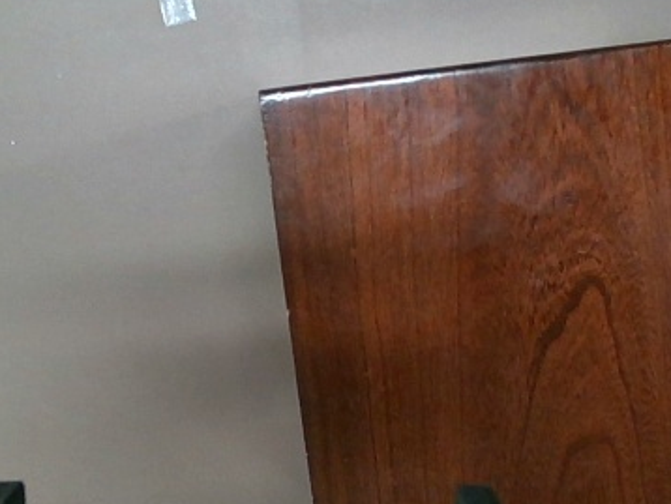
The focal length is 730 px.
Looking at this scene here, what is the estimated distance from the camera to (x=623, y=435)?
40.2 cm

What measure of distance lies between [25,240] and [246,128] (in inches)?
7.77

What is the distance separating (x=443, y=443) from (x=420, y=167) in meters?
0.148

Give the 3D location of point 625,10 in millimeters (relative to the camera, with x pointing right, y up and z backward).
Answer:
(221, 186, -564)

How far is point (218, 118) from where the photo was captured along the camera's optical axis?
1.820ft

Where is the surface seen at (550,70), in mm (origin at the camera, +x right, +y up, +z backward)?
(104, 89, -358)

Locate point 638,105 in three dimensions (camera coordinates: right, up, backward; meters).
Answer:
(0.149, 0.072, -0.365)

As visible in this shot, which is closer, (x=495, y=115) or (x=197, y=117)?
(x=495, y=115)

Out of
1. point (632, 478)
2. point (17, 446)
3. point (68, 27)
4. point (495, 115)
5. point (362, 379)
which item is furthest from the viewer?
point (17, 446)

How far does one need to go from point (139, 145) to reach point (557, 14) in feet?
1.105

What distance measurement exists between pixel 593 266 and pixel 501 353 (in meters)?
0.064

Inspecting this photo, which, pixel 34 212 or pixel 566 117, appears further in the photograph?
pixel 34 212

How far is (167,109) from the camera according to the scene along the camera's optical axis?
550 mm

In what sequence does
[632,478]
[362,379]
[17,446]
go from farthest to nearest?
[17,446] → [632,478] → [362,379]

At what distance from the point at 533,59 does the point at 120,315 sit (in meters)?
0.378

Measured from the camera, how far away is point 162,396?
0.596 meters

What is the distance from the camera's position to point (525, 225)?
0.374 meters

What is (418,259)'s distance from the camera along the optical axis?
1.222 feet

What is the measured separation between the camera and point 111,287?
0.574 m

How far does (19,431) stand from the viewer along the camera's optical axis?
0.592m

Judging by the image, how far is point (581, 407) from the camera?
0.397 metres

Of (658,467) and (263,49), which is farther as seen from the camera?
(263,49)

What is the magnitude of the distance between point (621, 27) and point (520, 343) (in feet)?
1.019
